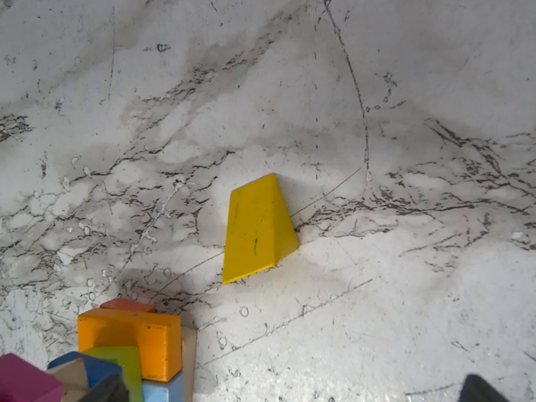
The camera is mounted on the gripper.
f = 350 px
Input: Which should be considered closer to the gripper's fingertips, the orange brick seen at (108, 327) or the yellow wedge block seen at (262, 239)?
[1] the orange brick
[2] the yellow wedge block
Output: 2
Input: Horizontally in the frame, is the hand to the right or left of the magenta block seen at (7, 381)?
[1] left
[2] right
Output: 2
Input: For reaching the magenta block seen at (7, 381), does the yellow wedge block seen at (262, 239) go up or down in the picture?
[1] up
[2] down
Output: 2
